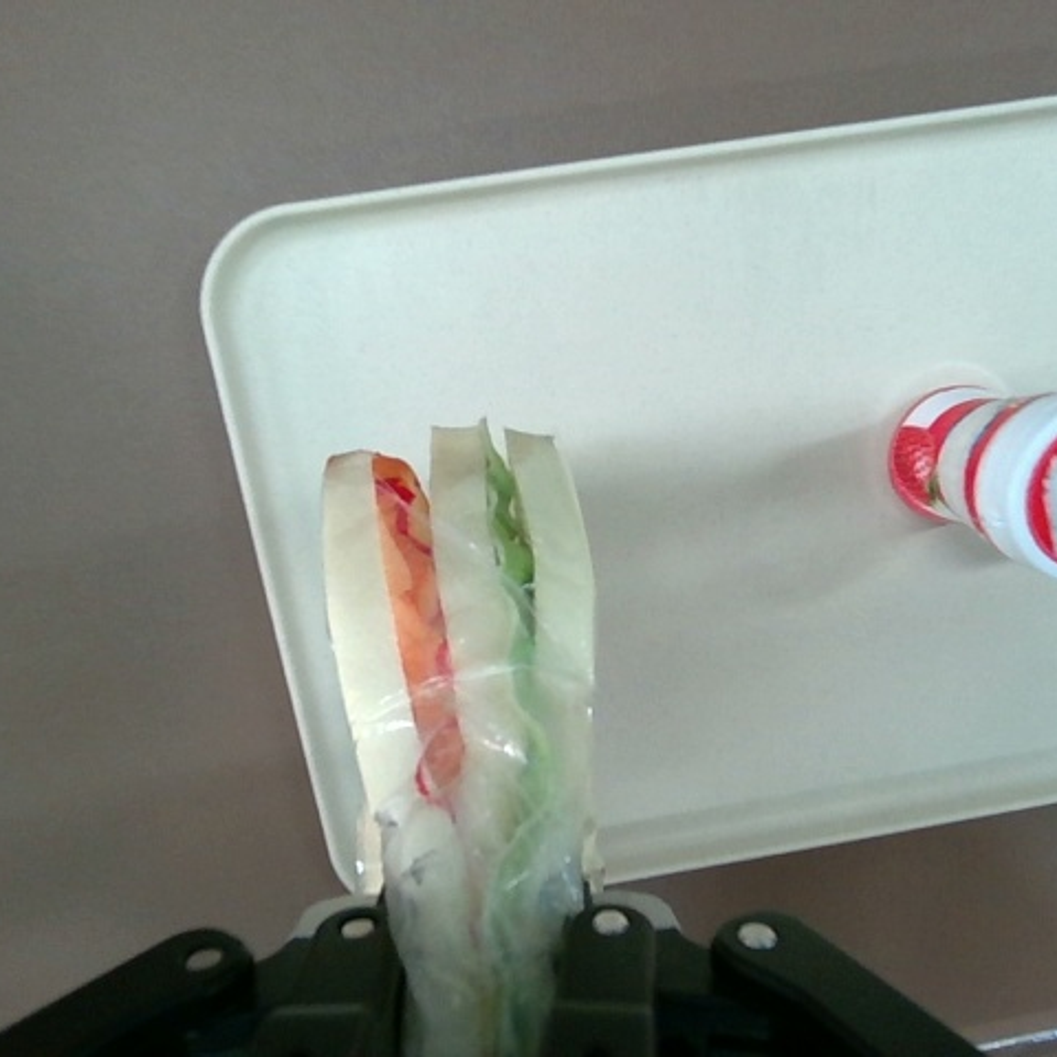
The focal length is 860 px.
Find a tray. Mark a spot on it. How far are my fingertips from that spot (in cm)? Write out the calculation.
Where the fingertips would meet: at (482, 814), depth: about 16.3 cm
Tray: at (831, 670), depth: about 33.8 cm
Ahead = object depth - fingertip depth = 33.8 - 16.3 = 17.5 cm
Right of the fingertips: about 12.5 cm
Down from the fingertips: about -0.1 cm
Total distance = sqrt(ahead^2 + right^2 + down^2) = sqrt(17.5^2 + 12.5^2 + (-0.1)^2) = 21.5 cm
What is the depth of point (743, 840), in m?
0.352
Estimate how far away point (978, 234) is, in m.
0.303
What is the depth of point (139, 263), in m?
0.287
